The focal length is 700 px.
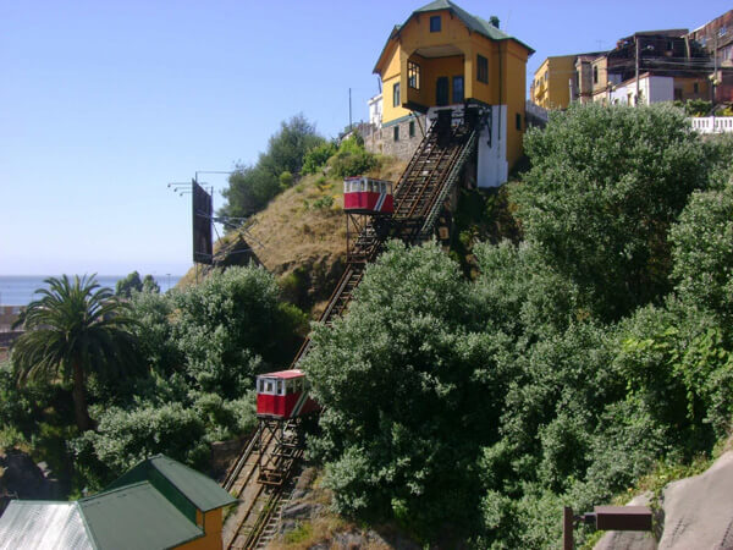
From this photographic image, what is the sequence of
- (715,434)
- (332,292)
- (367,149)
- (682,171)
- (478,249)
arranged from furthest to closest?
(367,149) → (332,292) → (478,249) → (682,171) → (715,434)

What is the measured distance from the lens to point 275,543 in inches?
1000

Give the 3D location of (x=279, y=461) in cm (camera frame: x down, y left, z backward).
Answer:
(755, 354, -2816)

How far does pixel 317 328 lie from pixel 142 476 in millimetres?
8550

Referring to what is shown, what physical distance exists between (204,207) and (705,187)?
96.7 feet

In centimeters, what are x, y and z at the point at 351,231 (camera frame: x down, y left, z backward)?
(-256, 90, -4109)

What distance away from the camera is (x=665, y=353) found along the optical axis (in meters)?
20.3

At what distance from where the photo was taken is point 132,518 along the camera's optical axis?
19172 millimetres

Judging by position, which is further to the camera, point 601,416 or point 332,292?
point 332,292

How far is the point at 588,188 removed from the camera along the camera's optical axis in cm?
2525

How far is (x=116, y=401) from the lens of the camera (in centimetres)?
3306

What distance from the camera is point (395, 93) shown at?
46.8 meters

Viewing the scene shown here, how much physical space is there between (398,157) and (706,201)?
28.0 meters

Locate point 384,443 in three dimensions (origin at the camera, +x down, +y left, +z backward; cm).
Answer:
(600, -63, -2481)

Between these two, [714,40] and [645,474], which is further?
[714,40]

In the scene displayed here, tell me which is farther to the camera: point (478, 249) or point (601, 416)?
point (478, 249)

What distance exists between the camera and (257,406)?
2962 centimetres

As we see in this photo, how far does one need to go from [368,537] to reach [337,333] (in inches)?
293

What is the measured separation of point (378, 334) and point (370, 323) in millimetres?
680

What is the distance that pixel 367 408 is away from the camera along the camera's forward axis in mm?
26094

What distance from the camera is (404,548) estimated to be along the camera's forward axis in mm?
24312

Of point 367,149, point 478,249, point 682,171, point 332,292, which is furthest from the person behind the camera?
point 367,149

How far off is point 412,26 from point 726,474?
111 feet
